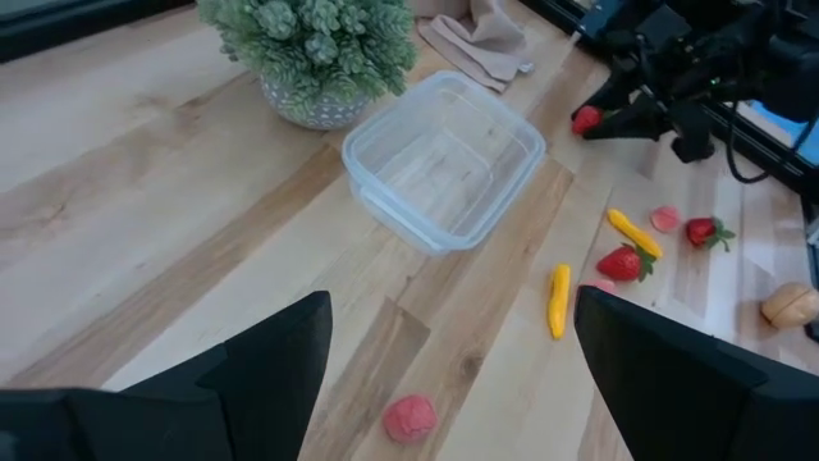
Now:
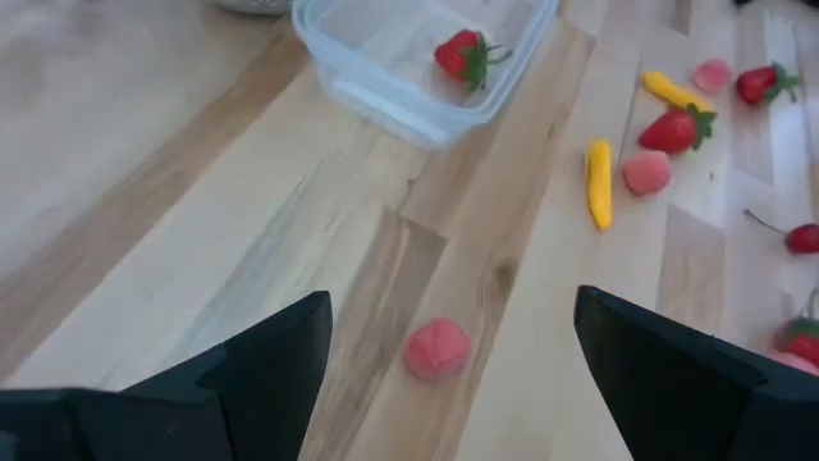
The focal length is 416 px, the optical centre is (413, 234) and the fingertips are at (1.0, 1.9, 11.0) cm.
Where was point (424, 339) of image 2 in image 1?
[402, 409]
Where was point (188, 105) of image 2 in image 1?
[250, 195]
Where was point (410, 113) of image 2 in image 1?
[414, 227]
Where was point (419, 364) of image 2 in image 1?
[394, 429]
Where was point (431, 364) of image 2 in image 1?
[404, 430]
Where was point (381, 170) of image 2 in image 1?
[388, 266]
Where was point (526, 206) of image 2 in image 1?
[497, 311]
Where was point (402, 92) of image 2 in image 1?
[408, 213]
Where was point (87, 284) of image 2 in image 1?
[161, 326]
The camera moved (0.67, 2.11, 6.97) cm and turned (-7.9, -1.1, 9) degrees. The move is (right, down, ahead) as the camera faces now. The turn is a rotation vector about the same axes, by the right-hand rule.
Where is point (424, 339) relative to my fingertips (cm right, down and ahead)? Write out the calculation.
Match in image 1: (402, 409)
Lens distortion: small
With the camera's turn undone = (402, 409) rotated by (7.9, 1.1, -9) degrees = (432, 344)
Disparity in x = 432 - 424 = 8 px, too small to triangulate
Depth ≈ 18.5 cm
Right of the camera = (x - centre x) × depth / focal length = (424 - 413) × 18.5 / 416 = 0.5 cm
Down from the camera = (y - centre y) × depth / focal length = (339 - 234) × 18.5 / 416 = 4.7 cm
Offset = (right, down, depth) - fingertips = (0.5, 4.7, 18.5) - (1.0, 1.9, 11.0) = (-0.5, 2.8, 7.5) cm
Would closing now pinch that exact spot? no
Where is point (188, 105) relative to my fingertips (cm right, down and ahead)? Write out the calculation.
Match in image 1: (250, 195)
Lens distortion: small
With the camera's turn undone = (250, 195) rotated by (7.9, 1.1, -9) degrees = (248, 163)
Disparity in x = 248 - 188 = 60 px
Pixels from centre = 248 - 413 = -165 px
Depth = (focal length × move right - pixels from centre × move ahead) / disparity = (416 × 0.67 - (-165) × 6.97) / 60 = (278.72 - (-1150.05)) / 60 = 1428.77 / 60 = 23.8 cm
Right of the camera ≈ -13.0 cm
Down from the camera ≈ -7.5 cm
Offset = (right, down, depth) - fingertips = (-13.0, -7.5, 23.8) - (1.0, 1.9, 11.0) = (-14.0, -9.4, 12.8) cm
Would closing now pinch that exact spot? no
